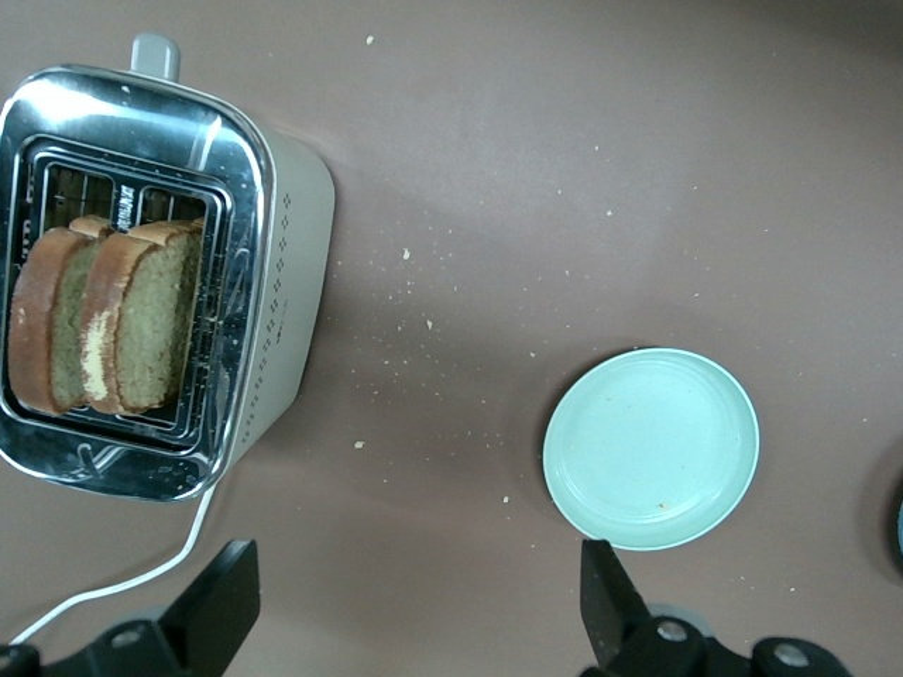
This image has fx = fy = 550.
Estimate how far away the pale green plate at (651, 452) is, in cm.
50.9
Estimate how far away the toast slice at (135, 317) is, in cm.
29.5
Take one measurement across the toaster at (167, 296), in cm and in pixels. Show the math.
True size ~ 28.2 cm
Edges: (167, 40), (167, 499)
Size in the image = 499 - 40 = 459 px
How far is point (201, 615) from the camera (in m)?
0.12
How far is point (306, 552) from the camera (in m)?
0.55
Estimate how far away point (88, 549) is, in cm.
54.5
